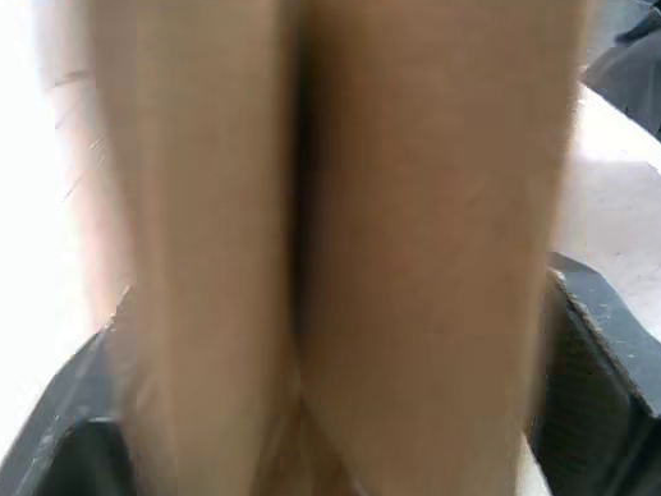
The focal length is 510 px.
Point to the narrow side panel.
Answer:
(326, 246)

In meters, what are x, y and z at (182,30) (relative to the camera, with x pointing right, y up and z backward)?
(-0.016, 0.023, -0.052)

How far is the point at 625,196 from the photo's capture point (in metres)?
0.272

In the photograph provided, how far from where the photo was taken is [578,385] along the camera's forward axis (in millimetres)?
69

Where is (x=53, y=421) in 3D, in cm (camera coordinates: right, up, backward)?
(-3.4, -2.2, -6.2)

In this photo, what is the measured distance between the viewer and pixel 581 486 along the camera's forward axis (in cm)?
7.0

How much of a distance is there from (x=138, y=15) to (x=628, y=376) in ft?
0.224

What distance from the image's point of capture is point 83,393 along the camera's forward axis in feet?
0.211

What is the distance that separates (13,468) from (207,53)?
5.3 cm

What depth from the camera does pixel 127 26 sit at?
50mm

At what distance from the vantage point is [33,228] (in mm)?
231

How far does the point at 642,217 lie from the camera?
25.7 centimetres

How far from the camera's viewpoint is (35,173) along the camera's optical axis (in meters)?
0.269
